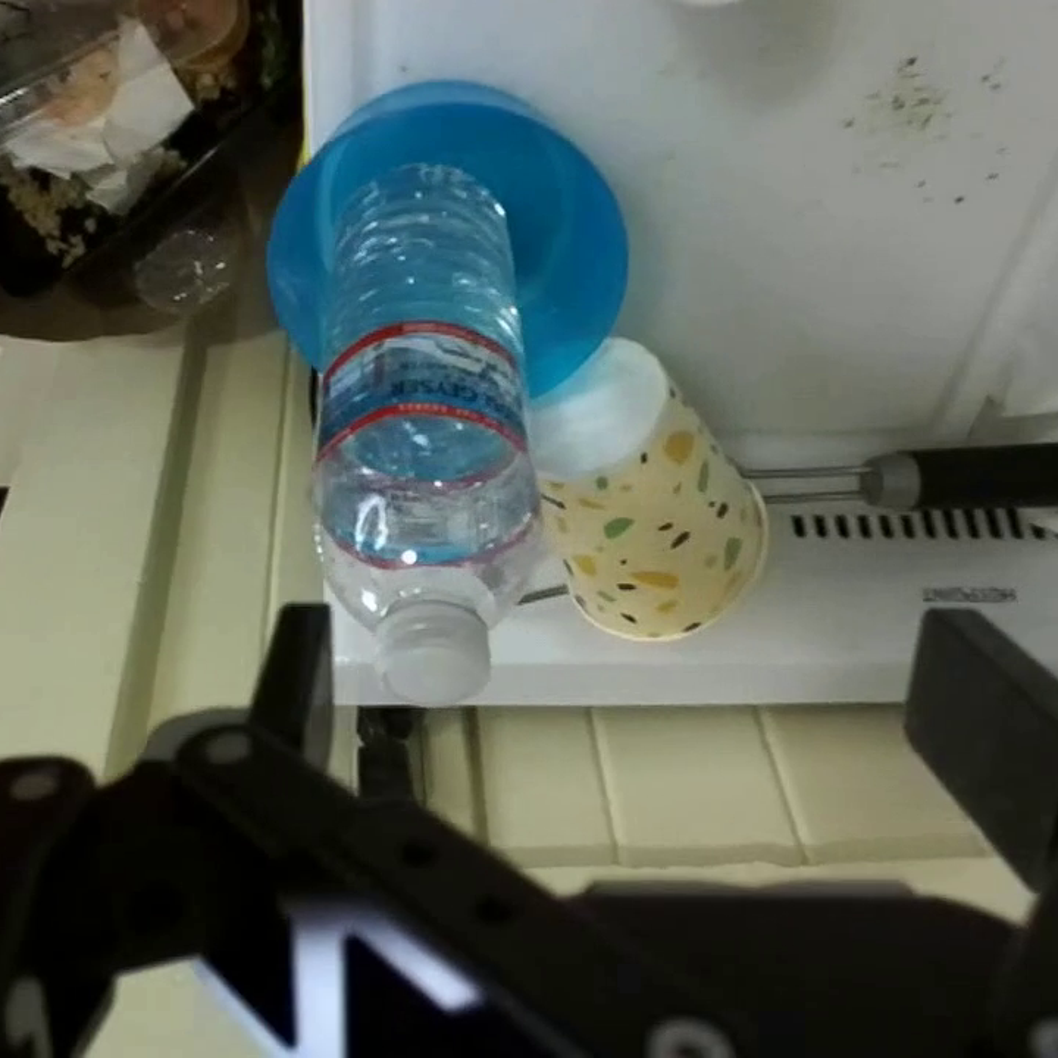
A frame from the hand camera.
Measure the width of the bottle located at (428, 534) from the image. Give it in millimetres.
Just about 55 millimetres.
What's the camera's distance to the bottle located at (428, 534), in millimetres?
I'd say 264 millimetres.
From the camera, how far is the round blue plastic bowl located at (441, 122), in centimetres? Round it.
Depth: 36 centimetres.
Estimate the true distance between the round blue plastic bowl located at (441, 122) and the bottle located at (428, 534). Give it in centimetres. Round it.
The distance is about 16 centimetres.
